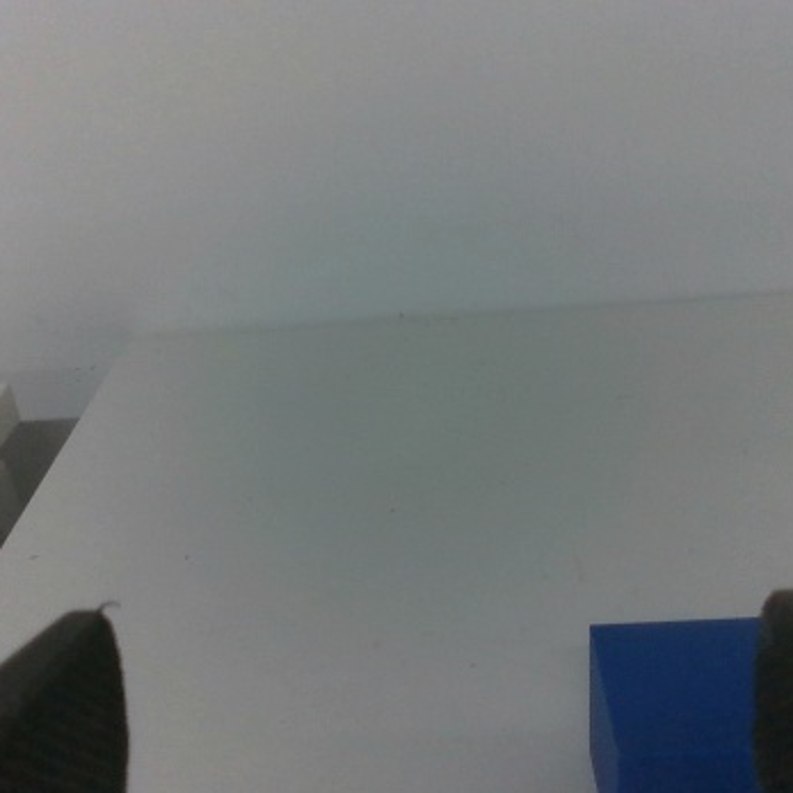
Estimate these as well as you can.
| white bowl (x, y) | Not in the image. |
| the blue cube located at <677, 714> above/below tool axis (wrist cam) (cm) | down: 10.1 |
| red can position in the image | Not in view. |
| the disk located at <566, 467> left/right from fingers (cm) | Not visible. |
